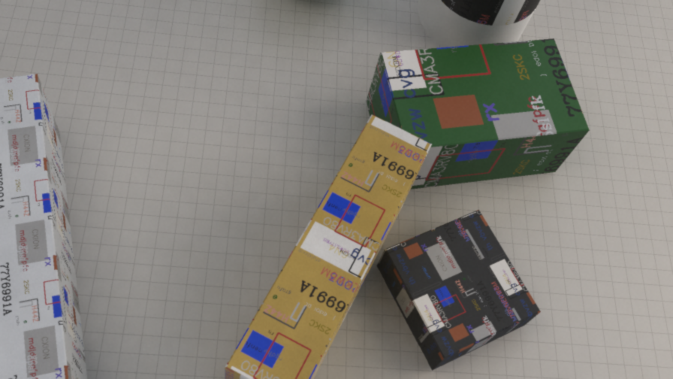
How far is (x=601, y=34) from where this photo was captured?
24.52 inches

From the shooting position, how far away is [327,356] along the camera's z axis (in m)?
0.47

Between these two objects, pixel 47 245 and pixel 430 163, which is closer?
pixel 47 245

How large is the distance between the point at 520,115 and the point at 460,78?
47 mm

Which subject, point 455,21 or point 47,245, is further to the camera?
point 455,21

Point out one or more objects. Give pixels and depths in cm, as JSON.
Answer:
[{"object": "box", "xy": [456, 288], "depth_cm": 47.1}]

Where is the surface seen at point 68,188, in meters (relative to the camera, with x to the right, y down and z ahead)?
(-0.178, -0.001, 0.501)

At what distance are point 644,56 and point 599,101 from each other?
0.221 ft

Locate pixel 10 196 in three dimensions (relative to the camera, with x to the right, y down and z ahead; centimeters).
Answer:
(-18.0, 0.4, 41.9)

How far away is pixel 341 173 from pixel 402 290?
3.71 inches

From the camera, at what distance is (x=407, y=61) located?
19.99 inches

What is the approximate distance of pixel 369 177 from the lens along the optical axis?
1.409ft

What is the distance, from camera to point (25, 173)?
0.43m

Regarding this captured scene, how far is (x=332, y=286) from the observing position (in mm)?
397

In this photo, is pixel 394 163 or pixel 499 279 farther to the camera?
pixel 499 279

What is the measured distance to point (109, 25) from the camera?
0.56 meters

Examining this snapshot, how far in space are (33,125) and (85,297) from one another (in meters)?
0.11

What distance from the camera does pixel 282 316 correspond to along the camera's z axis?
1.267 ft
